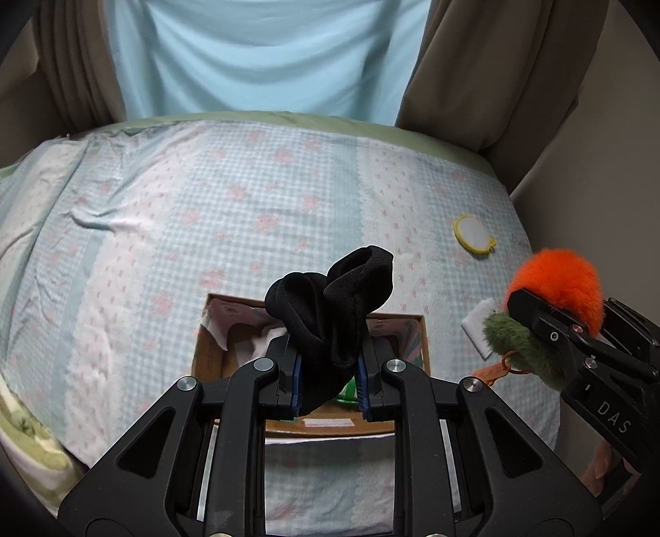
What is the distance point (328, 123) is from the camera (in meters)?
0.708

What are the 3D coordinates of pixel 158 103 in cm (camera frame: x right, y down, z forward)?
(-78.8, -68.8, 81.5)

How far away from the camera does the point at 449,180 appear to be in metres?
0.654

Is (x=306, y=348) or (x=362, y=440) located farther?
(x=362, y=440)

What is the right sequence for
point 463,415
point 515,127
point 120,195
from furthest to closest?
1. point 515,127
2. point 120,195
3. point 463,415

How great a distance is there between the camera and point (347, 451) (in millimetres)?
311

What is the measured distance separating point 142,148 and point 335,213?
629mm

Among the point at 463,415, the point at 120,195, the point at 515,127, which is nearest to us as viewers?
the point at 463,415

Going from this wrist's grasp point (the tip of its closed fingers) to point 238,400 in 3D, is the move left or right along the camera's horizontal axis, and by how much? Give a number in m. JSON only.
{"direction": "left", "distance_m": 0.025}

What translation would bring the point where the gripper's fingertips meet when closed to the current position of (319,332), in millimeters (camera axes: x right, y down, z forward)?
(-4, -6, -41)

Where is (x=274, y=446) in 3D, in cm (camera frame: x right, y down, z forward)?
(-8.6, 29.9, 30.3)

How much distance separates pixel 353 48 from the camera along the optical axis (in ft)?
2.263

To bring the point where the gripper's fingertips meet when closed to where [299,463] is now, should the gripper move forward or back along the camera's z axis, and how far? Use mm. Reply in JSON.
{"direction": "forward", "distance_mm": 161}

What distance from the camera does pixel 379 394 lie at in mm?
67

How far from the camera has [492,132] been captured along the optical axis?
683 mm

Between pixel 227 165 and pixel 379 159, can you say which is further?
pixel 379 159

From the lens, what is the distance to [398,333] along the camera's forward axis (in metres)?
0.407

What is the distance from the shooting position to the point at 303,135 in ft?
2.144

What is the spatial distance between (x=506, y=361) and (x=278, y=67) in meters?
1.038

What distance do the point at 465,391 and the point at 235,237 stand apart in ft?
1.582

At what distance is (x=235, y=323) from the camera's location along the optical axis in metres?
0.387

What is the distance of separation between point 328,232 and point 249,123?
43.4 cm

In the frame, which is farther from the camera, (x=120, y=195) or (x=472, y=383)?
(x=120, y=195)

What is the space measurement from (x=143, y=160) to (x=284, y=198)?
0.463 meters

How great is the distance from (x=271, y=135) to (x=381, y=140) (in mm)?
318

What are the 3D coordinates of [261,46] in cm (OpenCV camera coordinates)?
(-25.0, -74.6, 67.1)

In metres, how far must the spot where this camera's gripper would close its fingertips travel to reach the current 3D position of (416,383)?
0.069
